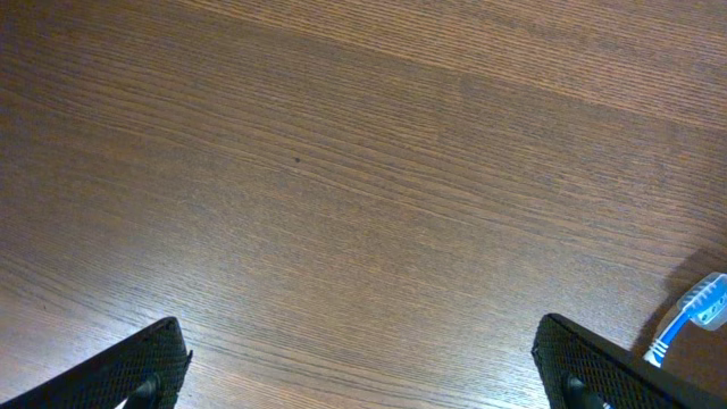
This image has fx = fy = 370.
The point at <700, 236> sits two hundred fifty-four millimetres from the camera.
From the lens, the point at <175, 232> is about three hundred one millimetres away.
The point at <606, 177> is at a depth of two hundred fifty-seven millimetres.
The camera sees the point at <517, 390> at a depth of two hundred eighty-three millimetres.
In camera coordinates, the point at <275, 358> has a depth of three hundred three millimetres.
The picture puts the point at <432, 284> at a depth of two hundred eighty-one millimetres.
